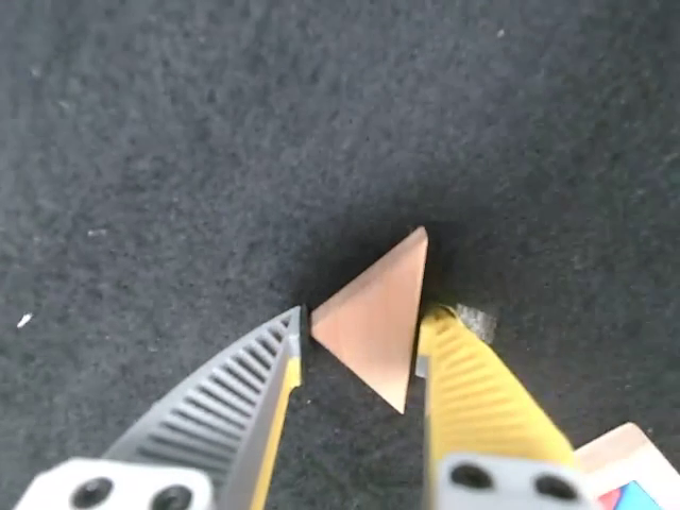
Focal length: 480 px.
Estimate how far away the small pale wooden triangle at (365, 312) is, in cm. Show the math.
Actual size ≈ 2.2 cm
Edge pixels: (320, 305), (416, 320)
Apparent size = √((416 − 320)² + (320 − 305)²) = 97 px
Distance = focal length × actual size / apparent size = 480 × 2.2 / 97 = 10.9 cm
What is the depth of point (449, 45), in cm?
8.3
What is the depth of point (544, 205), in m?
0.10
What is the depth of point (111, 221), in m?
0.10
